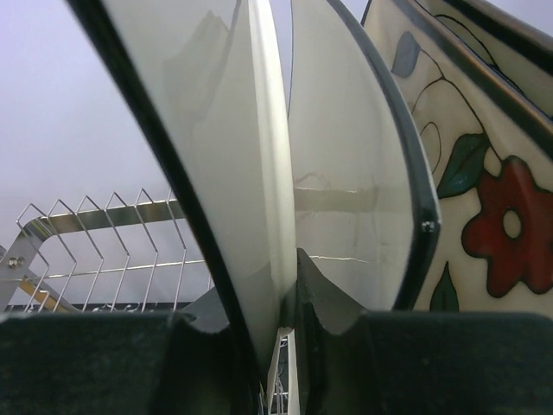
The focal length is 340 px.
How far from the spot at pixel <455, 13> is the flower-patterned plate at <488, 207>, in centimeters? 8.7
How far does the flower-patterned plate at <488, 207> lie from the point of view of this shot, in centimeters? 10.4
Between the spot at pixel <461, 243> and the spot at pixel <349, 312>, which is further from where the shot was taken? spot at pixel <461, 243>
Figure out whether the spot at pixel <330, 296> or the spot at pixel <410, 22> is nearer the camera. spot at pixel <330, 296>
